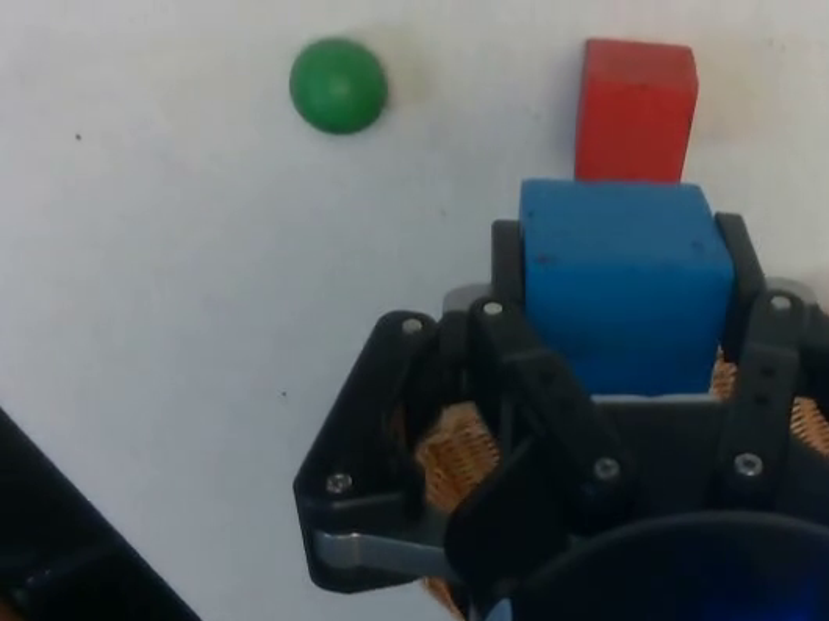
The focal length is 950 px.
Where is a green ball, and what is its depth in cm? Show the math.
Pixel: (338, 86)
Endpoints: (290, 86), (387, 86)
Size in pixels = 387 - 290 = 97 px
Physical size ≈ 4.3 cm
Depth = focal length · physical size / size in pixels = 950 · 4.3 / 97 = 42.1 cm
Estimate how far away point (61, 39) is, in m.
0.460
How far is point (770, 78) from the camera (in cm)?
44.7
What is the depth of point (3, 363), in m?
0.594
